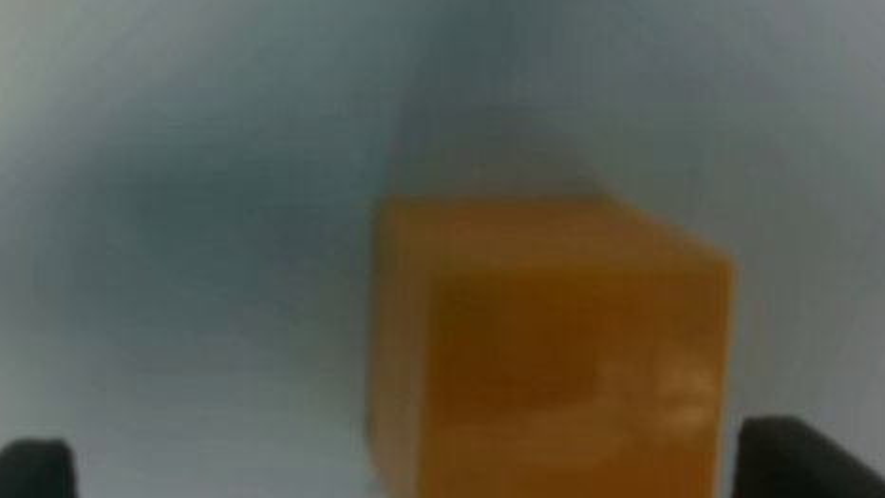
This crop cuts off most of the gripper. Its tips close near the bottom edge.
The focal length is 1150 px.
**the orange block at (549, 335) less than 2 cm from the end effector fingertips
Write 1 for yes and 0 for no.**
0

